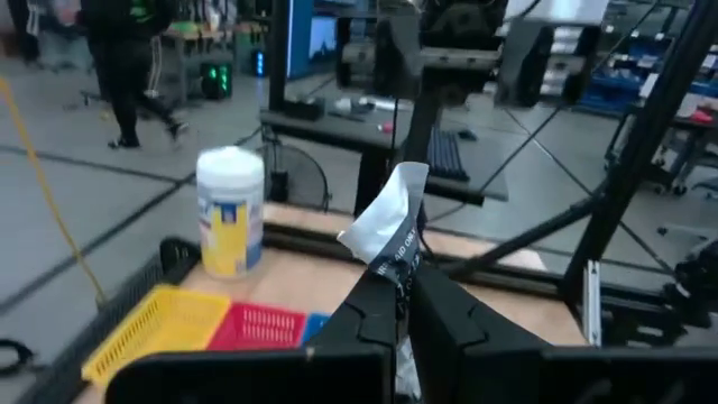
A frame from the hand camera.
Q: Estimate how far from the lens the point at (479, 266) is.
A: 73.1 cm
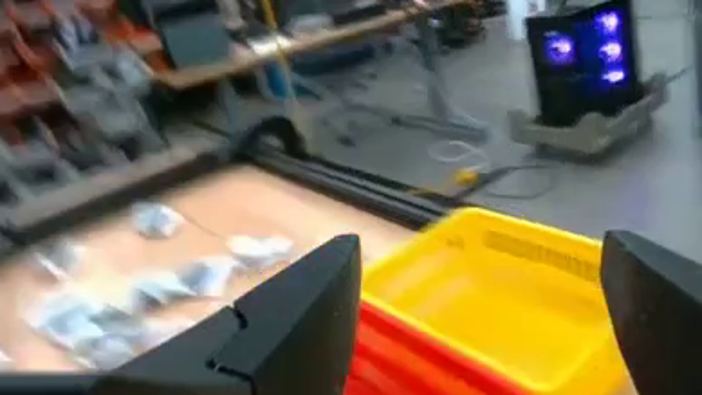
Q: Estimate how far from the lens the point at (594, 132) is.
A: 247.8 cm
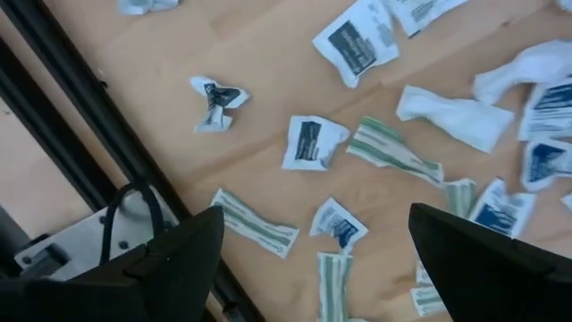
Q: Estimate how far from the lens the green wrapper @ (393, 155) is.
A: 24.3 cm
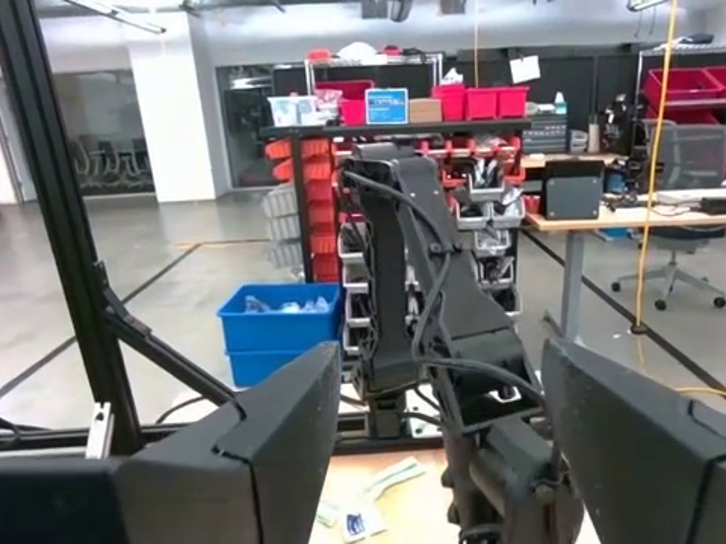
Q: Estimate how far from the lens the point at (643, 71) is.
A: 502.5 cm
